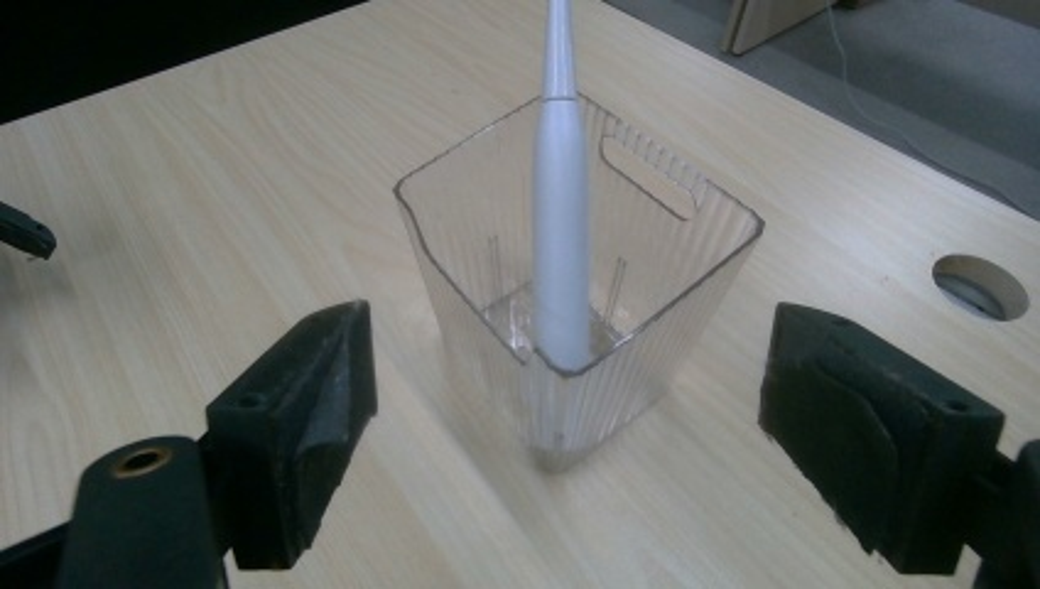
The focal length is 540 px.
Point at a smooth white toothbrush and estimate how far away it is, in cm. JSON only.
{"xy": [560, 246], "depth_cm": 21.7}
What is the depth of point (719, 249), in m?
0.198
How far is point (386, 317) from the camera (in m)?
0.297
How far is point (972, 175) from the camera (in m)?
1.256
